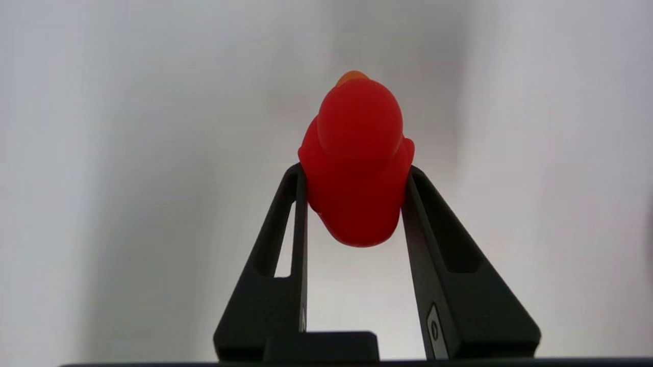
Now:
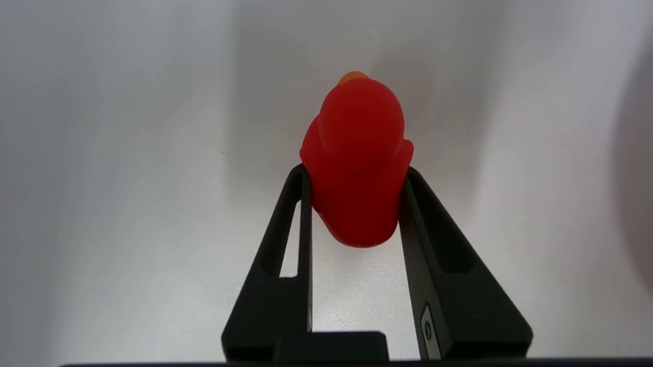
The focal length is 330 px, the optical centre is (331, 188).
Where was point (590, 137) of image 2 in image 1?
[628, 246]
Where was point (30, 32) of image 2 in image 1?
[197, 198]
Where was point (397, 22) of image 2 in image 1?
[452, 170]
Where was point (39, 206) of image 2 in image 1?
[198, 317]
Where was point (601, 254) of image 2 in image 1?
out of view
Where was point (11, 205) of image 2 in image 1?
[181, 317]
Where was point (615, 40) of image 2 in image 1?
[634, 168]
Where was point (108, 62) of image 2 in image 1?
[246, 214]
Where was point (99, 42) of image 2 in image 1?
[240, 200]
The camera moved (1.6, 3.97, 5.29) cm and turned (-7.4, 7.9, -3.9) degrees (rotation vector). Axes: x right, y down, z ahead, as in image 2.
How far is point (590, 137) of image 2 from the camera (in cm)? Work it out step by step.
Same point in image 1: (628, 246)
Lens distortion: small
Corrected for the turn = (628, 246) rotated by (7.4, -7.9, 3.9) degrees = (548, 215)
Shift in y = 215 - 137 = 78 px
Pixels from centre = 215 - 188 = 27 px
Depth = (focal length * move down - pixels from centre * move ahead) / shift = (330 * 3.97 - 27 * 5.29) / 78 = (1310.1 - 142.83) / 78 = 1167.27 / 78 = 15.0 cm
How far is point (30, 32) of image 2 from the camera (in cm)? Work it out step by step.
Same point in image 1: (197, 198)
Lens distortion: small
Corrected for the turn = (197, 198) rotated by (7.4, -7.9, 3.9) degrees = (140, 143)
Shift in y = 143 - 32 = 111 px
Pixels from centre = 143 - 188 = -45 px
Depth = (focal length * move down - pixels from centre * move ahead) / shift = (330 * 3.97 - (-45) * 5.29) / 111 = (1310.1 - (-238.05)) / 111 = 1548.15 / 111 = 13.9 cm
